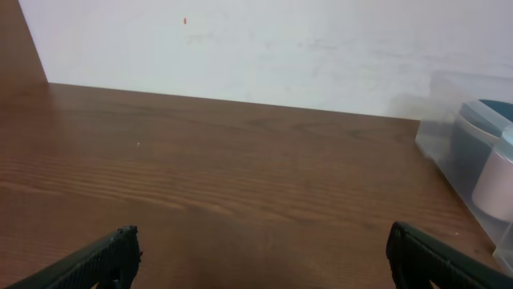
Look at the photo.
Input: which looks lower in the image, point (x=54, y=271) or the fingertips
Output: point (x=54, y=271)
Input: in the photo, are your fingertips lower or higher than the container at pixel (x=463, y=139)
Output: lower
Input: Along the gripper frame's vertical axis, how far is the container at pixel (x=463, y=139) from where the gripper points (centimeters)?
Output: down: 9.2
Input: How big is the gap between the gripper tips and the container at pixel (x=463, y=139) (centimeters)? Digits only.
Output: 43.3
